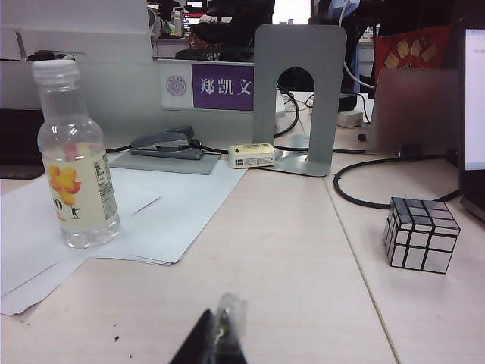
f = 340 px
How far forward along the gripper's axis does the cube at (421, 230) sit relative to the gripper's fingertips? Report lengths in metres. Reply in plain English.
The along-axis distance from the fingertips to the cube at (421, 230) works out to 0.216 metres.

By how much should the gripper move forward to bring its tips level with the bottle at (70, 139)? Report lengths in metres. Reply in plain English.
Projected onto the approach axis, the distance from the fingertips to the bottle at (70, 139) comes to 0.254 metres.

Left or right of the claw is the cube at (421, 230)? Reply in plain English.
The side of the gripper that the cube at (421, 230) is on is the right.

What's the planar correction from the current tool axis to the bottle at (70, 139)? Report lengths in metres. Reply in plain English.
The alignment correction needed for the bottle at (70, 139) in the gripper's own frame is 0.175 metres left and 0.066 metres down.

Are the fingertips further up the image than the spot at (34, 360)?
Yes.

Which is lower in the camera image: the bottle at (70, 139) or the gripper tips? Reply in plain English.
In the camera image, the gripper tips appear lower than the bottle at (70, 139).

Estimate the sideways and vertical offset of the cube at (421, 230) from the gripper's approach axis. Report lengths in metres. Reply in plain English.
To center the cube at (421, 230) on the tool axis, the gripper moves 0.182 metres right and 0.146 metres down.

